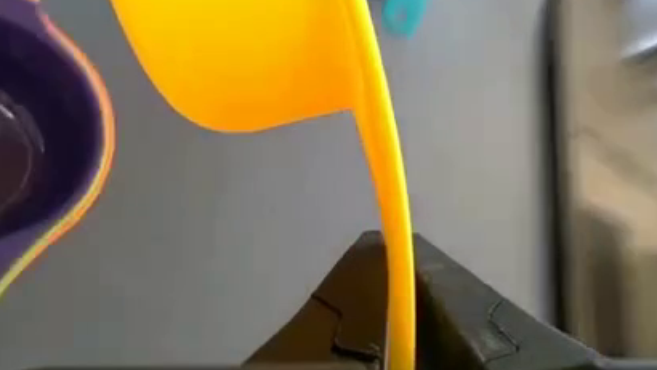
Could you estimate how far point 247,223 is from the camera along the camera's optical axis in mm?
246

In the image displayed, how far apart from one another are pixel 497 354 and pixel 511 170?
380 mm

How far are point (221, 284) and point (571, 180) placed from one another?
338 millimetres

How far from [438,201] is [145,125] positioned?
20.1cm

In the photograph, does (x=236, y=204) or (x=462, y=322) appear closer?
(x=462, y=322)

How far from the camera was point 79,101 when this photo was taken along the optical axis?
0.558 ft

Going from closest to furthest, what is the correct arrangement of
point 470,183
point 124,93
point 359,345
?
point 359,345 < point 124,93 < point 470,183

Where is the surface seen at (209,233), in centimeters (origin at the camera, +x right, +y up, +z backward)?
(-5.2, -2.1, -23.4)

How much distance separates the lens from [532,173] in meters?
0.433

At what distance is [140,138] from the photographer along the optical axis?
0.227m

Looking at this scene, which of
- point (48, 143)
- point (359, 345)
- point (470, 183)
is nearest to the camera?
point (359, 345)

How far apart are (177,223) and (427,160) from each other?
0.189 m

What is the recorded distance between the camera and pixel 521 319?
68mm

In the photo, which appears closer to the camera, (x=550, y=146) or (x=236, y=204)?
(x=236, y=204)

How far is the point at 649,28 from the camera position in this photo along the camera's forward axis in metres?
2.883

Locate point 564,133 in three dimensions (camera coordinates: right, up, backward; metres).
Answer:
(0.213, 0.046, -0.459)

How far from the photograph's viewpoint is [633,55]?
2654mm

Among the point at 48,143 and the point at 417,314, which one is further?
the point at 48,143

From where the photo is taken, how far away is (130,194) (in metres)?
0.218

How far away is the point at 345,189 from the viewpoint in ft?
0.938

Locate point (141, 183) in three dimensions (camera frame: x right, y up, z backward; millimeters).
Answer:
(-77, 1, -222)

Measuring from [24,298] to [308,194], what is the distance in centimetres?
13.1

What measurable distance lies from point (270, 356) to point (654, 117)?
312.0 centimetres
